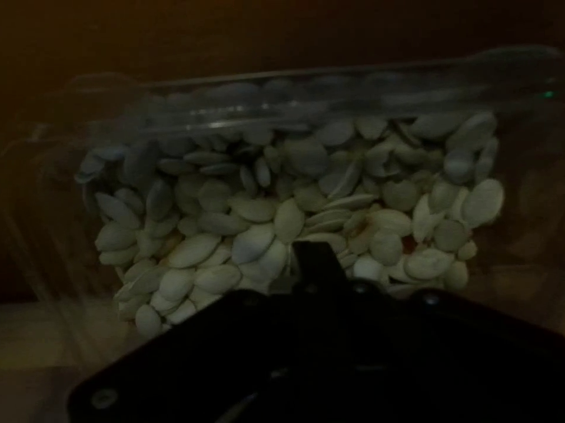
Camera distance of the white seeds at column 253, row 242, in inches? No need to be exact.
7 inches.

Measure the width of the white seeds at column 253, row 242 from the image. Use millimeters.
12 millimeters.

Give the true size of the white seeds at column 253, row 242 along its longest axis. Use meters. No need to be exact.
0.02 meters.

